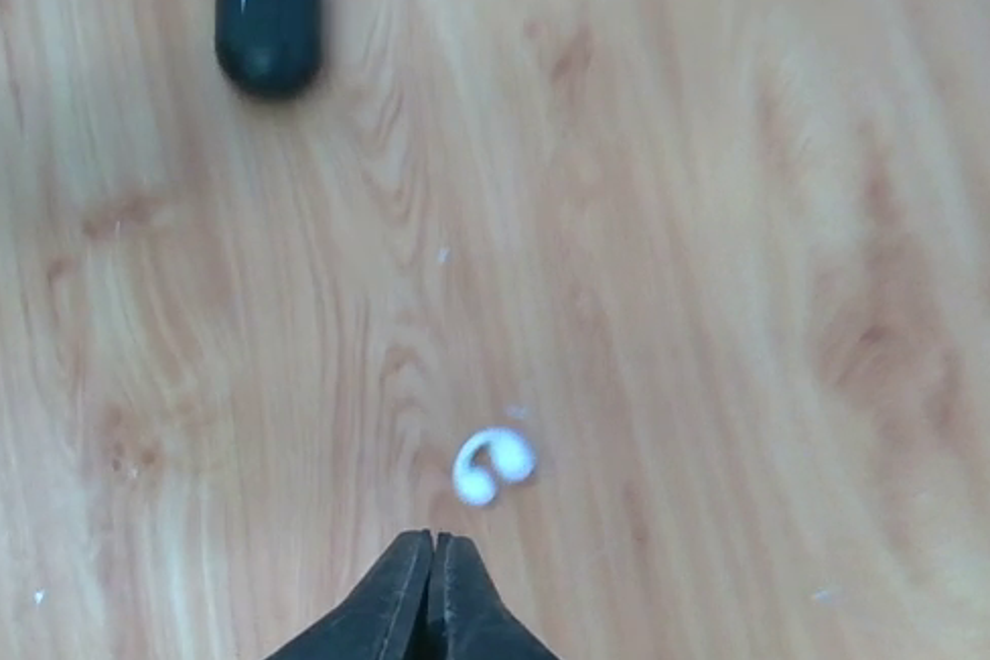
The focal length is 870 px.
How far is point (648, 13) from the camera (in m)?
0.348
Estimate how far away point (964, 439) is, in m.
0.320
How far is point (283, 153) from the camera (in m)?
0.329
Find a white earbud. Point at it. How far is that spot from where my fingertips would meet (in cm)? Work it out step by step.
Where the fingertips would meet: pixel (430, 557), depth ≈ 14.9 cm
White earbud: pixel (502, 441), depth ≈ 30.9 cm
Ahead = object depth − fingertip depth = 30.9 − 14.9 = 16.0 cm
Right of the fingertips ≈ 1.9 cm
Down from the fingertips ≈ -2.2 cm
Straight-line distance = √(ahead² + right² + down²) = √(16.0² + 1.9² + (-2.2)²) = 16.3 cm
